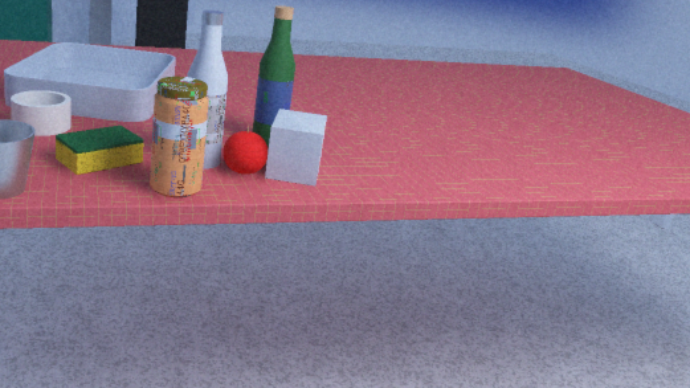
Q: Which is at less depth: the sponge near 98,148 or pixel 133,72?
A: The sponge near 98,148.
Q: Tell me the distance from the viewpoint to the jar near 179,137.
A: Roughly 32.0 in.
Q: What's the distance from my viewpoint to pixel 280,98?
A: Roughly 41.6 in.
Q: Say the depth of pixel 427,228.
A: Roughly 99.2 in.
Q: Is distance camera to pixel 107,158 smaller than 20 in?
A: Nope.
